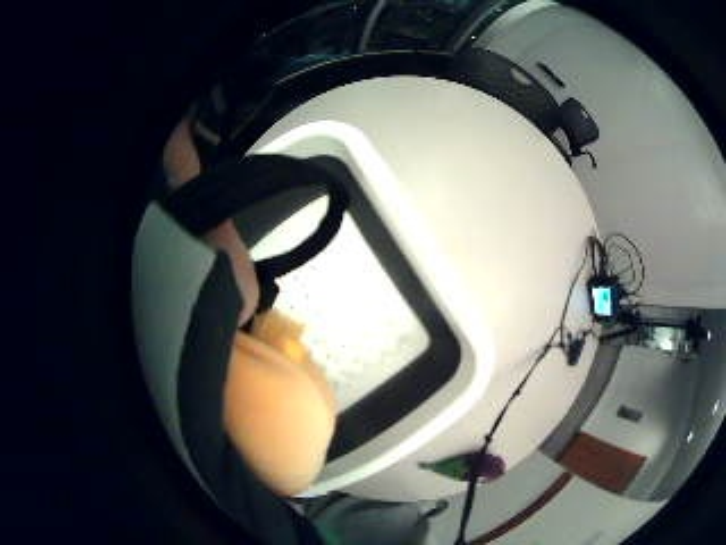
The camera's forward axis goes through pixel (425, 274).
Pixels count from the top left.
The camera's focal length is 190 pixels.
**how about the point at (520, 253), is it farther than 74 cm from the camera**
nope

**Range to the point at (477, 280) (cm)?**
approx. 28.7 cm

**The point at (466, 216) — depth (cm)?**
approx. 28.1 cm

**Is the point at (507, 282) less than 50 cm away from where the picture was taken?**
yep

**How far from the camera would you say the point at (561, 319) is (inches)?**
approx. 14.5 in

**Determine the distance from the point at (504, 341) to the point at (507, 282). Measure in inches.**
approx. 4.3 in

